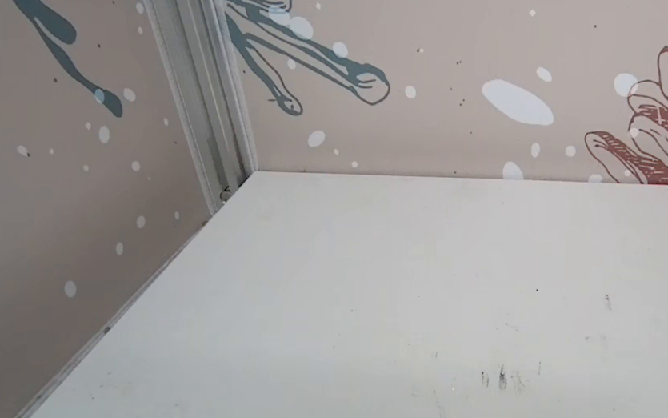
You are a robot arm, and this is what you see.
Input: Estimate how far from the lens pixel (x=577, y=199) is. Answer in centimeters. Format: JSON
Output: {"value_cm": 39.7}
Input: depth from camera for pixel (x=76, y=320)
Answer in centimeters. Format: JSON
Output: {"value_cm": 42.0}
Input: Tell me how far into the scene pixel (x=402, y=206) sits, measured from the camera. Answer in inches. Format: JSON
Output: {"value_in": 16.8}
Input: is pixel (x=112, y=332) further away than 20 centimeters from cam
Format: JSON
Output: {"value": true}
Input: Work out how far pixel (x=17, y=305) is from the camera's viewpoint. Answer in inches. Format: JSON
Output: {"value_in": 15.0}
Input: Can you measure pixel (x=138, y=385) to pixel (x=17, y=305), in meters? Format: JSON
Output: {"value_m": 0.117}
